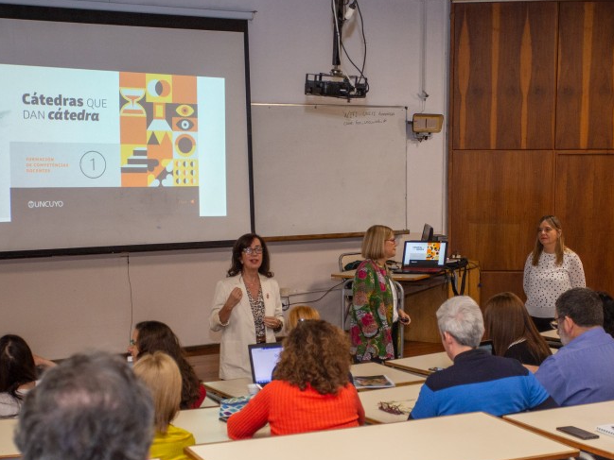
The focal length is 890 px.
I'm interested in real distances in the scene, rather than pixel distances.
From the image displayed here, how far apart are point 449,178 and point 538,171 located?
864 mm

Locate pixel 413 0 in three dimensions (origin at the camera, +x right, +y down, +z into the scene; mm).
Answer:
(1037, -2222, 8727)

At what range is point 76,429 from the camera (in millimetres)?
1283

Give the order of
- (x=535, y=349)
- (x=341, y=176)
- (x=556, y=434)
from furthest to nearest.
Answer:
(x=341, y=176) > (x=535, y=349) > (x=556, y=434)

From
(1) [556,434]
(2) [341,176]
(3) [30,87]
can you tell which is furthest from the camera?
(2) [341,176]

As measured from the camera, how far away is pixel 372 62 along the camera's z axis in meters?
8.56

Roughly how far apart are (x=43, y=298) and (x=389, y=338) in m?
3.07

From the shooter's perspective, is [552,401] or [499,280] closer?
[552,401]

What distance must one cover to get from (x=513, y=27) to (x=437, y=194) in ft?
5.76

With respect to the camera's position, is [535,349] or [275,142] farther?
[275,142]

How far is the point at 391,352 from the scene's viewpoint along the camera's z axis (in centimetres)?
581

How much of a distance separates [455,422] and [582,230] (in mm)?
5975

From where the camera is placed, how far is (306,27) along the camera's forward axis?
8.24 metres

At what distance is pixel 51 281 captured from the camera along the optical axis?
287 inches

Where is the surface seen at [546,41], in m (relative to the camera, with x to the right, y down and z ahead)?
(2.31, -1.82, 8.66)

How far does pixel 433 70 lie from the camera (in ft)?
28.9

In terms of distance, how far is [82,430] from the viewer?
1284 mm

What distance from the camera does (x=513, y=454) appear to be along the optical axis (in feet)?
9.26

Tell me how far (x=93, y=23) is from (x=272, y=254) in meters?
2.54

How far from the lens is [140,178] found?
7.48 m

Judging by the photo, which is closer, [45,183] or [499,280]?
[45,183]

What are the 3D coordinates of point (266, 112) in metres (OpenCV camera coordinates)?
(-0.36, -1.05, 8.03)

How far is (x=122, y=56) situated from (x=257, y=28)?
4.26 feet
